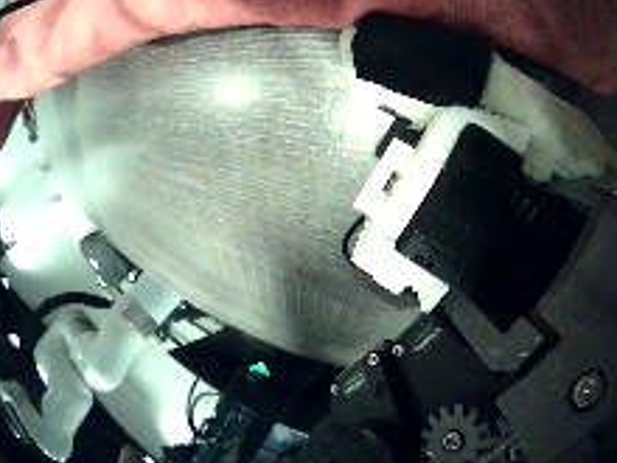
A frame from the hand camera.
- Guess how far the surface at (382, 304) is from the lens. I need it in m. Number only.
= 0.102
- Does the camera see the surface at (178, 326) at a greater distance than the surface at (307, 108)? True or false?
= True.
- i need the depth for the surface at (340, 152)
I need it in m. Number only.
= 0.062
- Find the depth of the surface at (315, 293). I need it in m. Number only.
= 0.116
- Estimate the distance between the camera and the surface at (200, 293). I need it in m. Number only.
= 0.202
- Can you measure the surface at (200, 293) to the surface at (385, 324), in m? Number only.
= 0.176
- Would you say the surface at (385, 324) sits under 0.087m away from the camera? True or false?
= False.
